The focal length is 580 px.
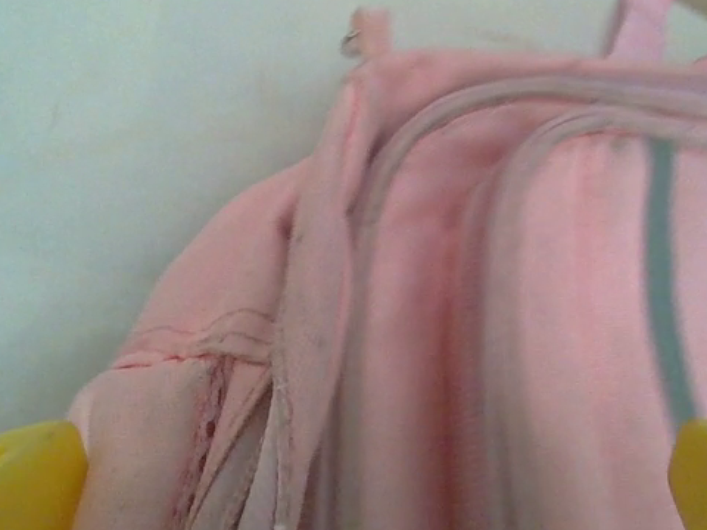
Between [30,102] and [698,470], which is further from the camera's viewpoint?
[30,102]

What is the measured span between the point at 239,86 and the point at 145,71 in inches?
1.05

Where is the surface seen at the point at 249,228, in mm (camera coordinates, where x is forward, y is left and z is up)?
(130, 23, 8)

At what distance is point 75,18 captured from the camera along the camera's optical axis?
15.8 cm

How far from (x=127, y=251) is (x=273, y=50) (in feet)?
0.25

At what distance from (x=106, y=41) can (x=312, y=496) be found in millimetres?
132

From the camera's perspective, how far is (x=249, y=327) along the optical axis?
0.372 feet

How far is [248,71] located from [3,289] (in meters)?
0.09

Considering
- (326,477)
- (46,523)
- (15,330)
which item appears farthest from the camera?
(15,330)

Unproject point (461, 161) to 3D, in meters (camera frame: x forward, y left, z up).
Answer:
(0.149, -0.028, 0.027)

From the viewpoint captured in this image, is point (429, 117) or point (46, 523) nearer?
point (46, 523)

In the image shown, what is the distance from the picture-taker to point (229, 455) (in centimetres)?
10.2

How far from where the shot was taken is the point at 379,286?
0.431 feet

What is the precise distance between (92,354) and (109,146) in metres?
0.06

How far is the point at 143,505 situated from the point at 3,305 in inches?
2.97

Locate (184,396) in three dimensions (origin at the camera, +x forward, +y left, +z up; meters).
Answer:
(0.104, 0.030, -0.023)

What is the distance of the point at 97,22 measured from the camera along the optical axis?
0.526 feet

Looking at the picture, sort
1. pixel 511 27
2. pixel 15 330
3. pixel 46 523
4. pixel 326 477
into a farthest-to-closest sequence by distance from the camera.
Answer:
1. pixel 511 27
2. pixel 15 330
3. pixel 326 477
4. pixel 46 523

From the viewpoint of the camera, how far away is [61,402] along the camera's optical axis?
0.472 feet

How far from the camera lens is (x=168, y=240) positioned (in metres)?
0.16

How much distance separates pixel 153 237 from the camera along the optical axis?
6.22 inches

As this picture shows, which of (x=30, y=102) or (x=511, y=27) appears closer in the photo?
(x=30, y=102)

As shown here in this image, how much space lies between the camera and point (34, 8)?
0.15 metres
